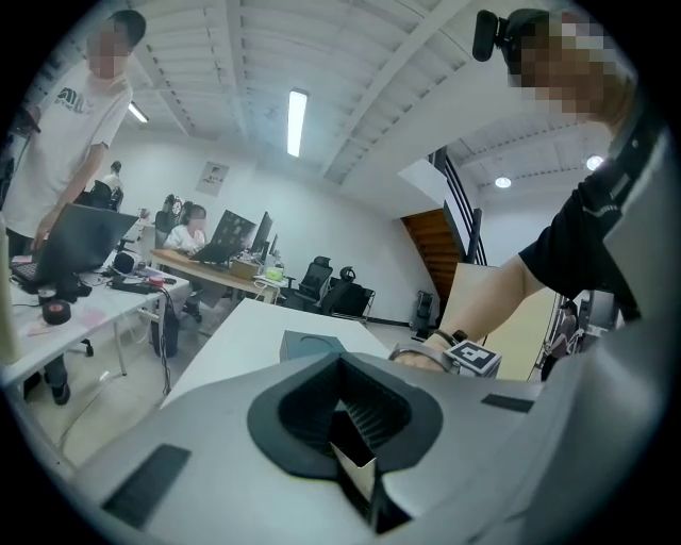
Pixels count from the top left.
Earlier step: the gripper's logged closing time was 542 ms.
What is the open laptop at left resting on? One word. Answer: Table
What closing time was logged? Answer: 542 ms
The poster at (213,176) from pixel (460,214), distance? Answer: 5.95 m
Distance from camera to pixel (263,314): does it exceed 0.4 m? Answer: Yes
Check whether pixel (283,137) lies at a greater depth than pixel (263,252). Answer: Yes
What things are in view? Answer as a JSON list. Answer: ["people", "laptop", "monitors", "desks", "office chairs", "poster", "ceiling lights", "staircase", "marker cube", "gripper"]
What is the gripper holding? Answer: The gripper doesn't appear to be holding anything.
